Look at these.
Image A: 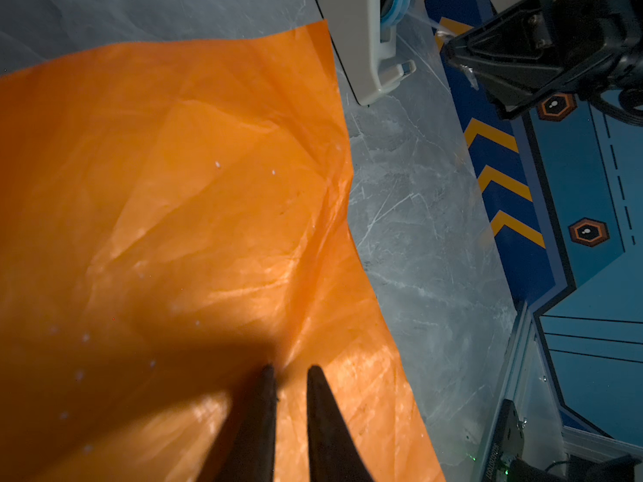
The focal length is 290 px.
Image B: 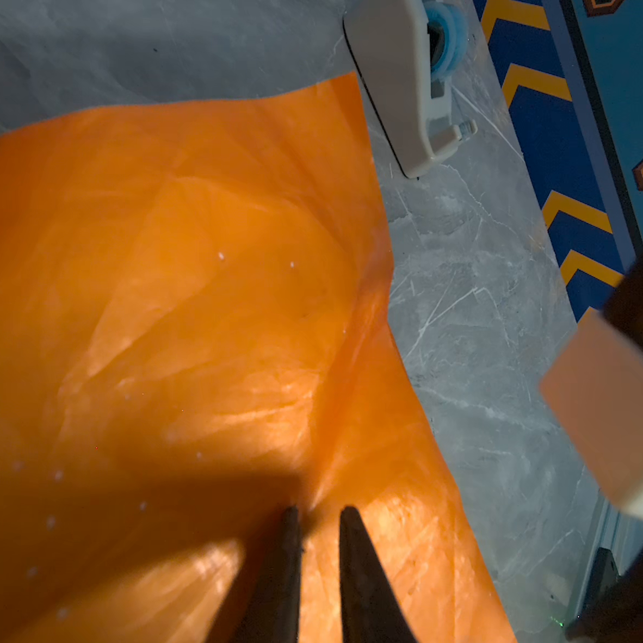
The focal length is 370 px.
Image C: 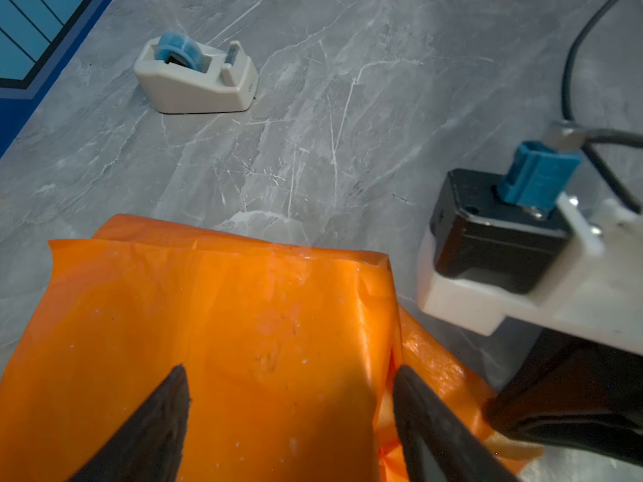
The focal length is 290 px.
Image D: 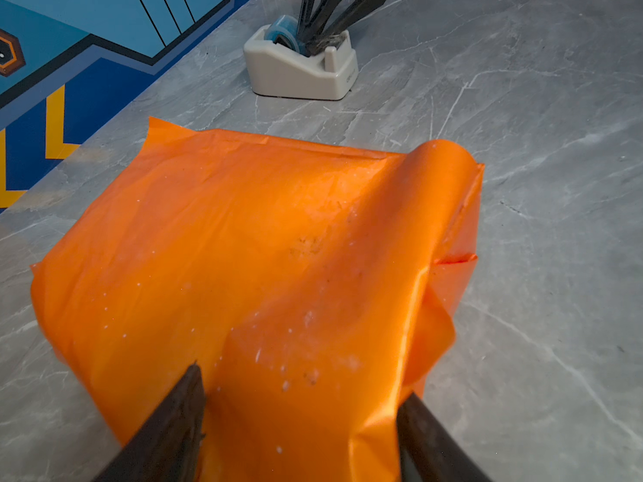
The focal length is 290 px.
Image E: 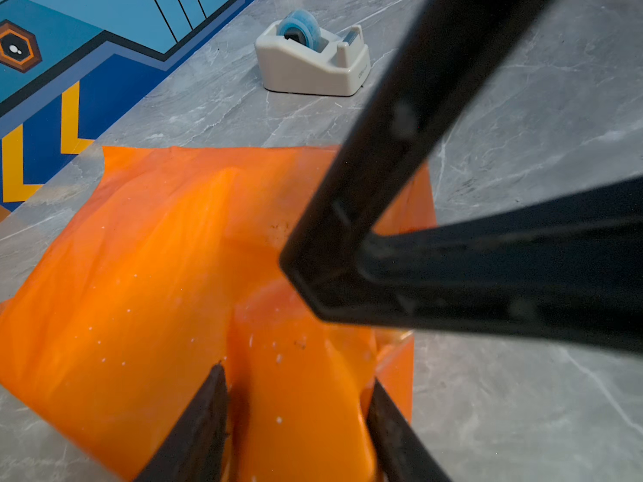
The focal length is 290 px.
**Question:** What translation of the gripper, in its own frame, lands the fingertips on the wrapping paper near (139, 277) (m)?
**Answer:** left 0.066; up 0.010; forward 0.038

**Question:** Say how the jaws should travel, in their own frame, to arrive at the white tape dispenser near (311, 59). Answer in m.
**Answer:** right 0.018; up 0.088; forward 0.263

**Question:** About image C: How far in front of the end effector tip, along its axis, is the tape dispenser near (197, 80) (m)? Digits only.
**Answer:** 0.252

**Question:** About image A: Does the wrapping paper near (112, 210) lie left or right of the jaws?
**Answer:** left

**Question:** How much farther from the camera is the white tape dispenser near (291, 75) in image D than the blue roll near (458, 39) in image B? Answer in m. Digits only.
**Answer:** 0.056

